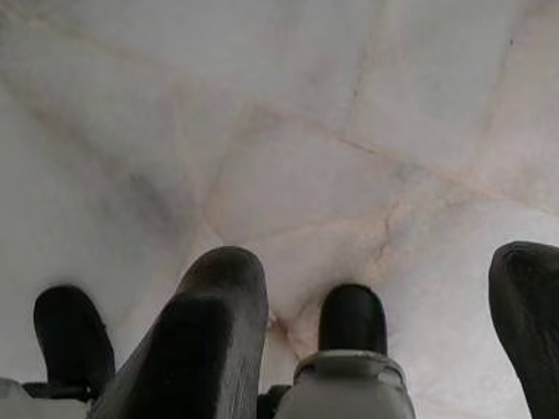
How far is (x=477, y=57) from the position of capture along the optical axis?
0.64 m

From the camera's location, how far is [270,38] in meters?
0.68

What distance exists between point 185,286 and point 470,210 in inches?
23.17

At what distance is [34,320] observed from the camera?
682mm

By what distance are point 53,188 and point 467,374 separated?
0.51 meters

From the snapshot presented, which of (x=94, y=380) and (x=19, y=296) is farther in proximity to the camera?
(x=19, y=296)

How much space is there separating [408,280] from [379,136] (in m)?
0.16

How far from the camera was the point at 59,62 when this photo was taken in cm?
70.6

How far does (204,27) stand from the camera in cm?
68.7

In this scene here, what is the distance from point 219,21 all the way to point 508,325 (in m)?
0.65

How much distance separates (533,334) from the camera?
8.1 cm

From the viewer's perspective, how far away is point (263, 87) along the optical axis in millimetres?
673

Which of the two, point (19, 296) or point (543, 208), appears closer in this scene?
point (543, 208)

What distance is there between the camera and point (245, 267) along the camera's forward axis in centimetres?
9.5

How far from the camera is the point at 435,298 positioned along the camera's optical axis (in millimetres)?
628

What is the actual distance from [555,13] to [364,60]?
21.5 cm

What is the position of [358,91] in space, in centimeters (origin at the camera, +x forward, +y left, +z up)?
(65.8, -8.9, 13.1)

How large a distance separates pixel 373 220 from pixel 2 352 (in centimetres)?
45.1

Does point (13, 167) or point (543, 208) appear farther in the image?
point (13, 167)

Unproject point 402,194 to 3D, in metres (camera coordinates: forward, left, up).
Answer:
(0.642, -0.136, 0.016)

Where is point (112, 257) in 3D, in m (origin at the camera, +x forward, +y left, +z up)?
(0.684, 0.188, -0.055)
